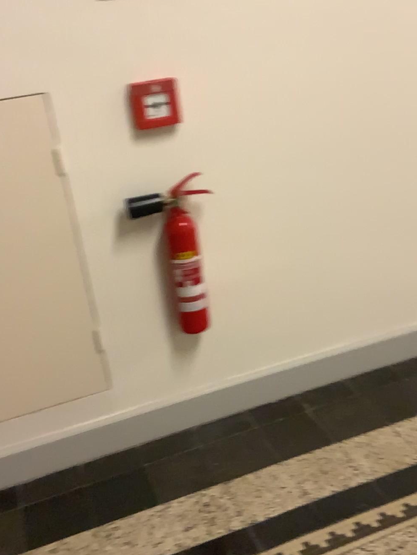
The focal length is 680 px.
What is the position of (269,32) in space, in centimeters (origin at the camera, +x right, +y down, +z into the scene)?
(19, -76, 206)

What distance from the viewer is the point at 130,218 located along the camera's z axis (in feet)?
6.98

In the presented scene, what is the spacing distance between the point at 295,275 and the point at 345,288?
22 centimetres

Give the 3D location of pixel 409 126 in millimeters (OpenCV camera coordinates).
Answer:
(699, -526, 2324)

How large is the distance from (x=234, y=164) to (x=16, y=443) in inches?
45.5

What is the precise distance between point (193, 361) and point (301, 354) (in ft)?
1.36

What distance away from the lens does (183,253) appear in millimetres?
2143

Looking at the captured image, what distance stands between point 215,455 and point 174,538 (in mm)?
364

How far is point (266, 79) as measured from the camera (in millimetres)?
2111

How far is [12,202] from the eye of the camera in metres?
1.99

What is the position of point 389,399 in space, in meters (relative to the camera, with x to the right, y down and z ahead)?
(0.65, 0.44, 2.44)

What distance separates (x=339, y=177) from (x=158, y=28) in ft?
2.60

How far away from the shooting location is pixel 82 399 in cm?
229

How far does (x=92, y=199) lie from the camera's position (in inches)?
81.2

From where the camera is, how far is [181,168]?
2127mm

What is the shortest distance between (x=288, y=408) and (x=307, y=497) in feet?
1.52

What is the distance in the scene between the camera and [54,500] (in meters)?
2.17

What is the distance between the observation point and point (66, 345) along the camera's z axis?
86.9 inches
